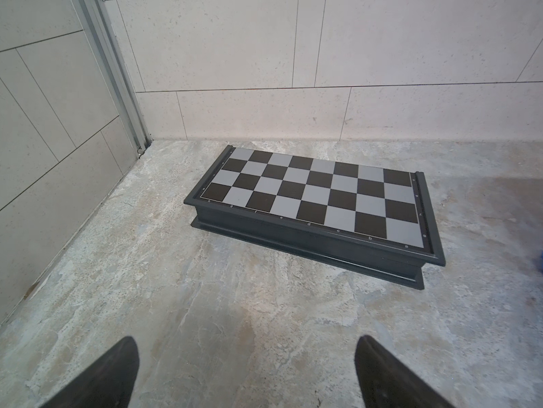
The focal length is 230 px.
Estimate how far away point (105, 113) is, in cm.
38.8
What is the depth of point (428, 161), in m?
0.333
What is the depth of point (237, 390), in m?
0.164
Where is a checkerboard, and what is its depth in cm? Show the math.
Position in the image: (359, 201)
Endpoints: (213, 174), (421, 213)
Size in pixels = √((421 − 213)² + (213 − 174)²) = 212 px
True size ≈ 22.5 cm
Depth = focal length × true size ÷ size in pixels = 230 × 22.5 ÷ 212 = 24.4 cm
